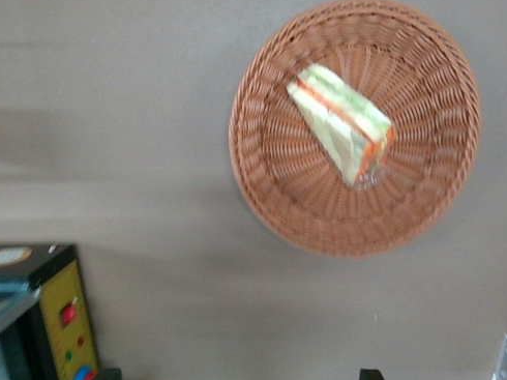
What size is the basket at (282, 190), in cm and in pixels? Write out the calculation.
Physical size ≈ 29.0 cm
Edge pixels: (276, 232), (433, 23)
Size in the image = √((433 - 276)² + (232 - 23)²) = 261 px
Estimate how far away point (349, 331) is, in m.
0.621
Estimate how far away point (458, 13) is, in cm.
47.2
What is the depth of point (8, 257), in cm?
53.3
